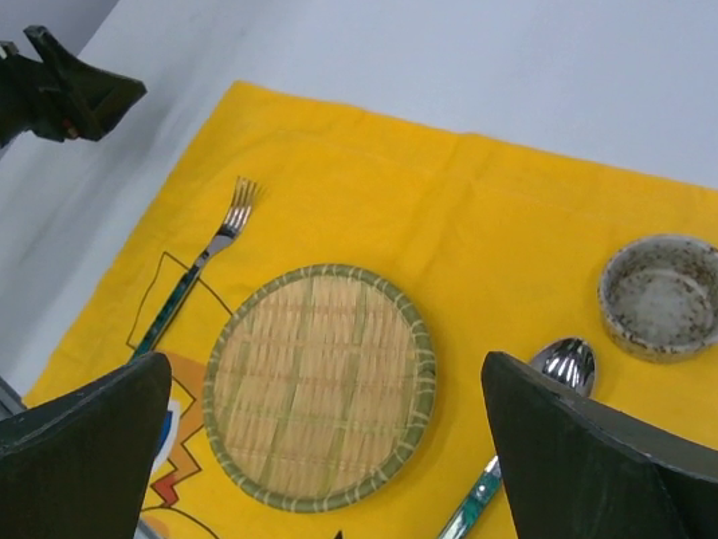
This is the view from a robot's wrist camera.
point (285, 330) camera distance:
40.8cm
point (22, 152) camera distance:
66.1cm
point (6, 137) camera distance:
44.9cm
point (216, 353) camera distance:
40.7cm
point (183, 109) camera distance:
58.1cm
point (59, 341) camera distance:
49.9cm
